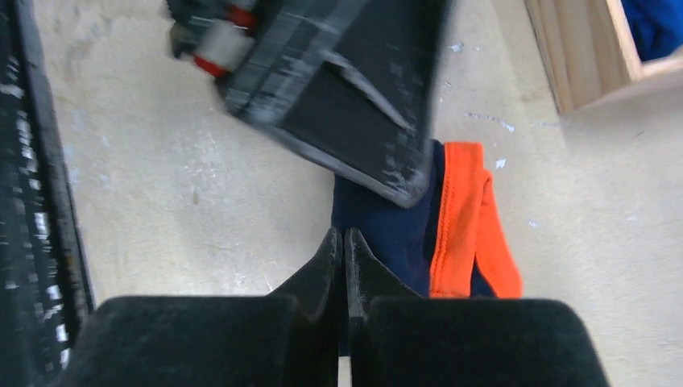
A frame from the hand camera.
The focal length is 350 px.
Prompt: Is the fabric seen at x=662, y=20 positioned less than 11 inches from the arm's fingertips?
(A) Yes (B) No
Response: (A)

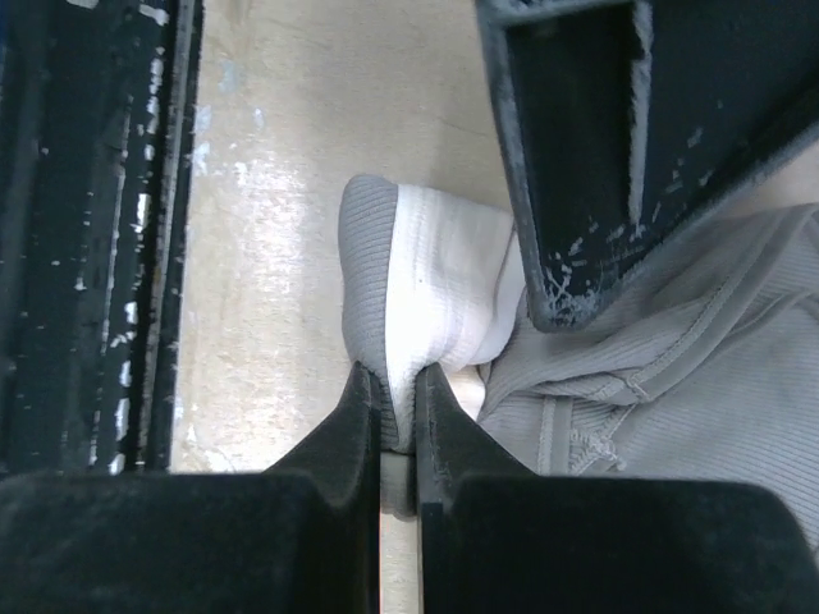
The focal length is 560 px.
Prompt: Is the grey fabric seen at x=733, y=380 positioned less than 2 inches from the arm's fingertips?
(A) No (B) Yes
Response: (A)

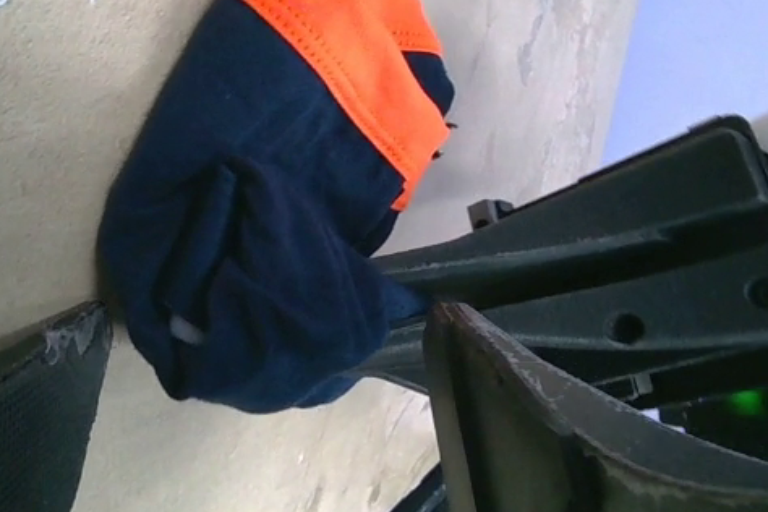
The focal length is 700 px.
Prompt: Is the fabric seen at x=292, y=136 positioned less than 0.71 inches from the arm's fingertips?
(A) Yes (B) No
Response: (B)

